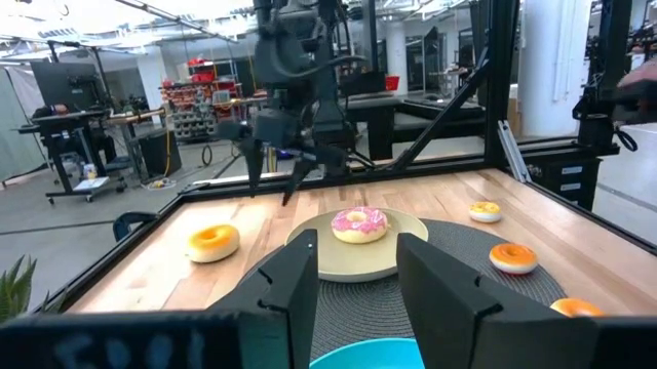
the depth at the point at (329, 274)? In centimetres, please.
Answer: 39.8 cm
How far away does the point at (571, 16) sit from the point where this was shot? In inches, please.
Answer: 120.6 in
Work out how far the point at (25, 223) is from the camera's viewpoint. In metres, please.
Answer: 2.742 m
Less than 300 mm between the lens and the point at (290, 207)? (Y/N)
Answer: N
